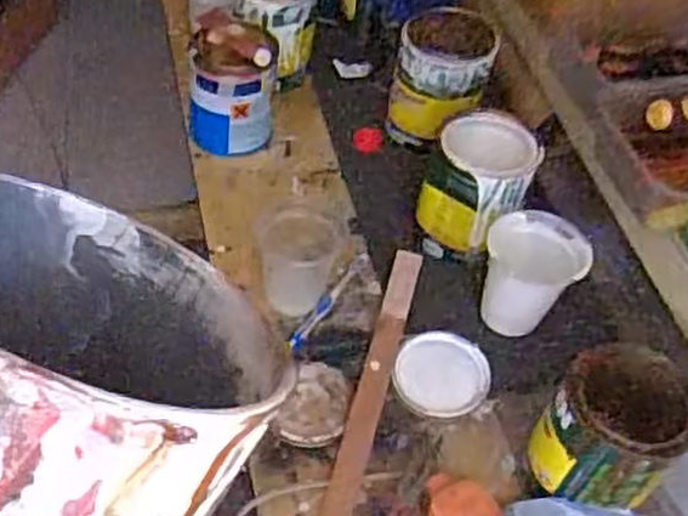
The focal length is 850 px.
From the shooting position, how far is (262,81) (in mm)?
973

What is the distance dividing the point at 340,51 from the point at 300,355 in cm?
50.6

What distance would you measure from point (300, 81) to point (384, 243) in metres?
0.283

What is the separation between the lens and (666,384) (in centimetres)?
71.5

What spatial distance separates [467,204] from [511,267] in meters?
0.092

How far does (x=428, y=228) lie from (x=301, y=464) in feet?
0.962

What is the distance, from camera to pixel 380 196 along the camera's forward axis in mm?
994

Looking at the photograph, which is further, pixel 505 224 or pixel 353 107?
pixel 353 107

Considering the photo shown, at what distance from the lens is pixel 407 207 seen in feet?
3.200

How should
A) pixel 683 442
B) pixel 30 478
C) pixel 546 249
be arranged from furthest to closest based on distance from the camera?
1. pixel 546 249
2. pixel 683 442
3. pixel 30 478

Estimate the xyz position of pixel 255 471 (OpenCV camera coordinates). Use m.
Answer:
(-0.080, 0.193, 0.753)

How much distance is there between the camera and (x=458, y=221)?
2.936ft

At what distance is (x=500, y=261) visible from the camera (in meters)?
0.818

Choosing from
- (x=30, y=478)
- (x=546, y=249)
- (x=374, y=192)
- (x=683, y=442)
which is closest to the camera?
(x=30, y=478)

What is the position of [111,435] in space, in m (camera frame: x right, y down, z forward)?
(-0.032, 0.024, 0.111)

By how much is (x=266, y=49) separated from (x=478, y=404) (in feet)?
1.481

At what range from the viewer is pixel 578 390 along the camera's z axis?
2.385ft

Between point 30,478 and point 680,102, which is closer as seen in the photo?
point 30,478

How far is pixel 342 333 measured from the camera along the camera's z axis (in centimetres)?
87.8

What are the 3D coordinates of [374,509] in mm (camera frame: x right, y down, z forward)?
(25, 219, 740)

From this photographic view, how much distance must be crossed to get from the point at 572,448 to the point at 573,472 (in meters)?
0.025

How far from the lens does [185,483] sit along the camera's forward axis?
12.6cm

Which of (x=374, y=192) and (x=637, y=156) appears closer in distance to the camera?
(x=637, y=156)
